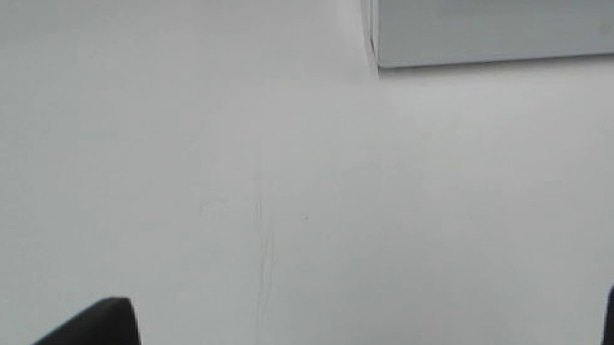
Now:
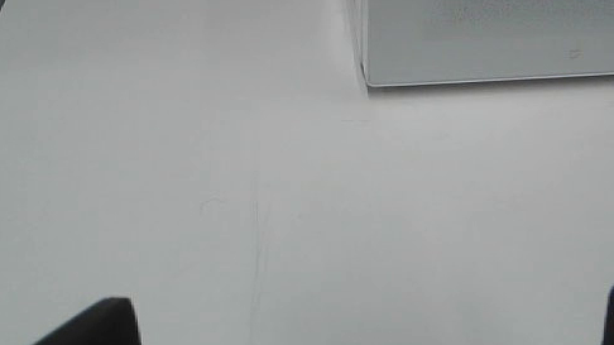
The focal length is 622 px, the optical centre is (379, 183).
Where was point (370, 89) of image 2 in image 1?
[381, 69]
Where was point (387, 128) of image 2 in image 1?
[398, 111]
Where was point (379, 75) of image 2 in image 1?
[391, 55]
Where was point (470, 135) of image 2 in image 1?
[487, 120]
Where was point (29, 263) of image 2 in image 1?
[20, 265]
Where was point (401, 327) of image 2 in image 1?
[412, 340]
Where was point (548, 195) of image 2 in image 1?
[571, 189]
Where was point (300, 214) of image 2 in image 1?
[305, 210]
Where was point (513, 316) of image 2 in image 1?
[531, 328]
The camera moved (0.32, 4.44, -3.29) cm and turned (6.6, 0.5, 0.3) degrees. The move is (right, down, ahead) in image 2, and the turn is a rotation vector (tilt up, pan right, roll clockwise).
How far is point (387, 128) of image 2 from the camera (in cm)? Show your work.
Same point in image 1: (398, 111)
Lens distortion: small
With the camera's turn undone = (398, 111) rotated by (-6.6, -0.5, -0.3) degrees = (392, 183)
Disparity in y = 183 - 128 = 55 px
Pixels from centre = 183 - 183 = 0 px
Depth = (focal length × move down - pixels from centre × move ahead) / disparity = (622 × 4.44 - 0 × (-3.29)) / 55 = (2761.68 - 0) / 55 = 2761.68 / 55 = 50.2 cm
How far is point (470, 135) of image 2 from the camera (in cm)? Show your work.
Same point in image 1: (487, 120)
Lens distortion: small
With the camera's turn undone = (487, 120) rotated by (-6.6, -0.5, -0.3) degrees = (481, 191)
Disparity in y = 191 - 135 = 56 px
Pixels from centre = 191 - 183 = 8 px
Depth = (focal length × move down - pixels from centre × move ahead) / disparity = (622 × 4.44 - 8 × (-3.29)) / 56 = (2761.68 - (-26.32)) / 56 = 2788 / 56 = 49.8 cm
